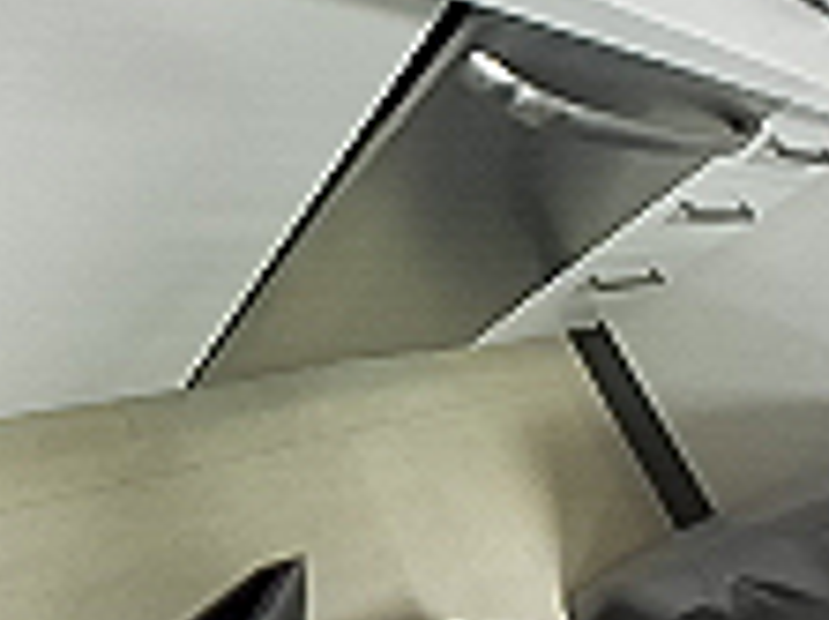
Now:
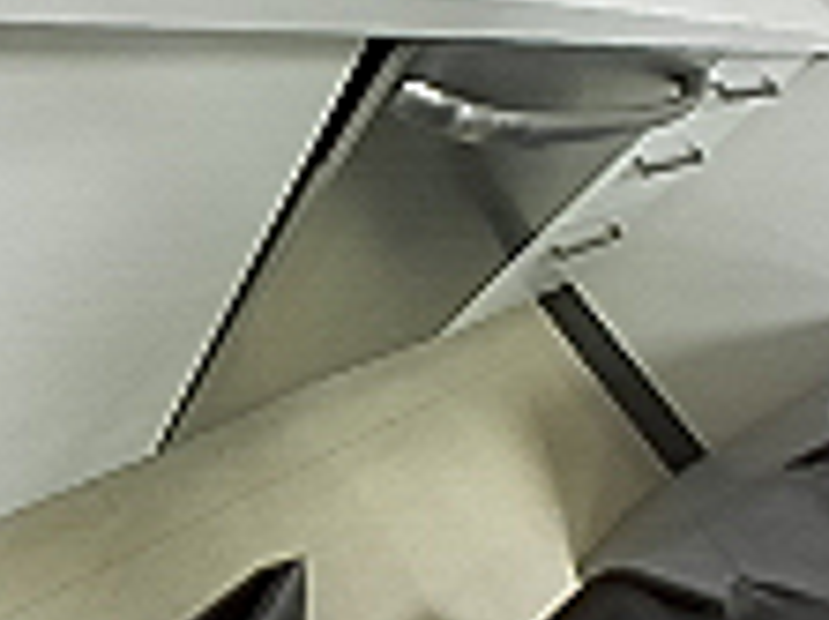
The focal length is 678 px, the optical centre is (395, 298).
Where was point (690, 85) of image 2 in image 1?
[747, 128]
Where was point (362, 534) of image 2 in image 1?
[360, 514]
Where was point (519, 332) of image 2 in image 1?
[547, 364]
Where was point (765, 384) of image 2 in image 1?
[786, 456]
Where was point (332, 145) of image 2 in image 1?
[399, 102]
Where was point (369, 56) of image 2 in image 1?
[448, 18]
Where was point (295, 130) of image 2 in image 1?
[369, 81]
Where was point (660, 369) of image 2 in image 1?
[682, 426]
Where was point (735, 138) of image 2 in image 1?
[789, 205]
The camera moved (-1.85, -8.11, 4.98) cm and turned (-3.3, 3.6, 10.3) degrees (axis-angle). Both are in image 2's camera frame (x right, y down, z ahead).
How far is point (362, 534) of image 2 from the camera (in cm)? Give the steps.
In image 1: (360, 514)
Lens distortion: small
Without the rotation = (360, 514) rotated by (3.3, -3.6, -10.3) degrees = (354, 479)
Disparity in y = 479 - 534 = -55 px
Pixels from centre = 479 - 298 = 181 px
Depth = (focal length × move down - pixels from centre × move ahead) / disparity = (678 × (-8.11) - 181 × 4.98) / (-55) = (-5498.58 - 901.38) / (-55) = -6399.96 / (-55) = 116.4 cm
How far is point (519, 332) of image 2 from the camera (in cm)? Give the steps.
In image 1: (547, 364)
Lens distortion: small
Without the rotation = (547, 364) rotated by (3.3, -3.6, -10.3) degrees = (508, 300)
Disparity in y = 300 - 332 = -32 px
Pixels from centre = 300 - 298 = 2 px
Depth = (focal length × move down - pixels from centre × move ahead) / disparity = (678 × (-8.11) - 2 × 4.98) / (-32) = (-5498.58 - 9.96) / (-32) = -5508.54 / (-32) = 172.1 cm
